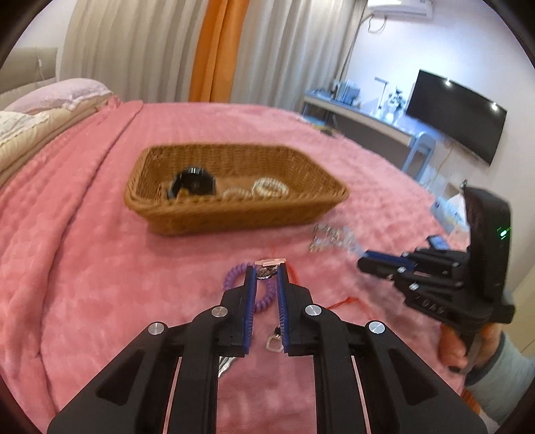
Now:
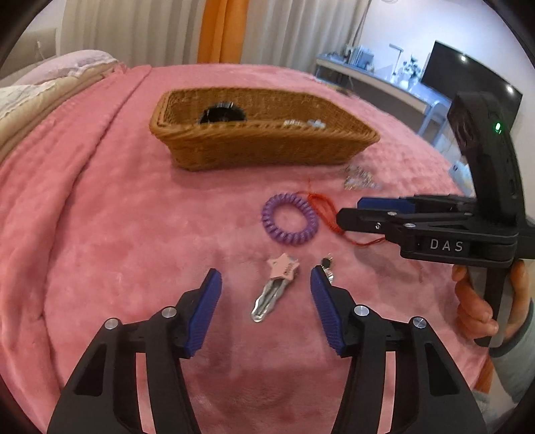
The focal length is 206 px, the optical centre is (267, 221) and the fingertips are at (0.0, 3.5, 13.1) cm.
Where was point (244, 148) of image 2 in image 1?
[212, 217]
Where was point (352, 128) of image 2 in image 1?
[323, 186]
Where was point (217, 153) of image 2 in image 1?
[187, 222]
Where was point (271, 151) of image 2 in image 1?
[237, 218]
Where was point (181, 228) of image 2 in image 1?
[153, 294]
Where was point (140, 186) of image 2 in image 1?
[119, 247]
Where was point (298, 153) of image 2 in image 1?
[264, 218]
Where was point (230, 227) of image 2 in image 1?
[194, 297]
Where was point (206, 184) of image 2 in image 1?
[177, 251]
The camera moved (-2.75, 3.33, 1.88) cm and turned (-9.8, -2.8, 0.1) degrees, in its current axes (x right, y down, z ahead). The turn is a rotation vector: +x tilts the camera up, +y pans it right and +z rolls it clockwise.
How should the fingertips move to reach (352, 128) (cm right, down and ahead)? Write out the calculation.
Same point in image 1: (323, 186)
Lens distortion: too large to triangulate
Estimated depth ≈ 27.8 cm
Right of the camera ≈ 13.3 cm
Down from the camera ≈ -14.4 cm
Offset = (right, down, depth) − fingertips = (13.3, -14.4, 27.8) − (0.0, 3.5, 13.1) = (13.3, -17.9, 14.7) cm
Would the fingertips close on that exact spot? no
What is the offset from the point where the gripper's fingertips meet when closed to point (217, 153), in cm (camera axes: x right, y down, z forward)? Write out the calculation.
Same point in image 1: (187, 222)
Lens distortion: too large to triangulate
Estimated depth ≈ 19.2 cm
Right of the camera ≈ -5.0 cm
Down from the camera ≈ -6.8 cm
Offset = (right, down, depth) − fingertips = (-5.0, -6.8, 19.2) − (0.0, 3.5, 13.1) = (-5.0, -10.3, 6.1) cm
Would the fingertips close on that exact spot? no
